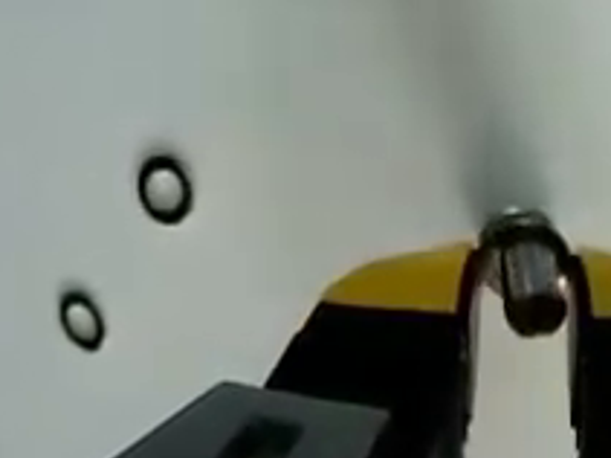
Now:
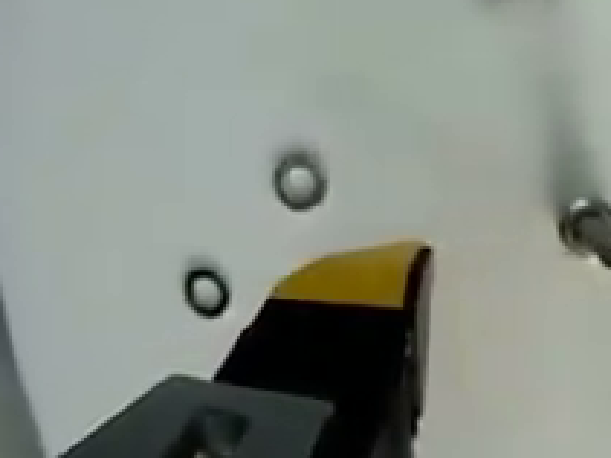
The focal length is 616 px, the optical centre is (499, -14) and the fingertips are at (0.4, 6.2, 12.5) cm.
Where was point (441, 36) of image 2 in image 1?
out of view
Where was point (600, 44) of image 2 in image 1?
[533, 1]
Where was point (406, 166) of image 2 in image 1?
[288, 163]
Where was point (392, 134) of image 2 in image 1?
[270, 123]
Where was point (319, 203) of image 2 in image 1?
[187, 212]
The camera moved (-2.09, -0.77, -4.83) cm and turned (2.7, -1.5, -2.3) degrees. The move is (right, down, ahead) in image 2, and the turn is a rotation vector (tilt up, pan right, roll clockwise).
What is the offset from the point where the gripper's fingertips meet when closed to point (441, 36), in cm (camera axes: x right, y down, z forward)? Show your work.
Same point in image 1: out of view, so can't triangulate
Estimated depth ~ 20.7 cm
Right of the camera = (x - centre x) * depth / focal length = (441 - 499) * 20.7 / 616 = -1.9 cm
Down from the camera = (y - centre y) * depth / focal length = (36 - (-14)) * 20.7 / 616 = 1.7 cm
From the fingertips = (right, down, depth) - fingertips = (-1.9, 1.7, 20.7) - (0.4, 6.2, 12.5) = (-2.3, -4.5, 8.2) cm
Between the fingers? no
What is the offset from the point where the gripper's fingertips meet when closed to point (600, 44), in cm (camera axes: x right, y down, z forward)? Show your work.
Same point in image 1: (533, 1)
Lens distortion: small
With the camera's turn undone = (533, 1) rotated by (-2.7, 1.5, 2.3) degrees = (548, 32)
Shift in x = 548 - 600 = -52 px
Pixels from centre = 548 - 499 = 49 px
Depth = (focal length * move right - pixels from centre * move ahead) / shift = (616 * (-2.09) - 49 * (-4.83)) / (-52) = (-1287.44 - (-236.67)) / (-52) = -1050.77 / (-52) = 20.2 cm
Right of the camera = (x - centre x) * depth / focal length = (600 - 499) * 20.2 / 616 = 3.3 cm
Down from the camera = (y - centre y) * depth / focal length = (44 - (-14)) * 20.2 / 616 = 1.9 cm
From the fingertips = (right, down, depth) - fingertips = (3.3, 1.9, 20.2) - (0.4, 6.2, 12.5) = (2.9, -4.3, 7.7) cm
Between the fingers? no
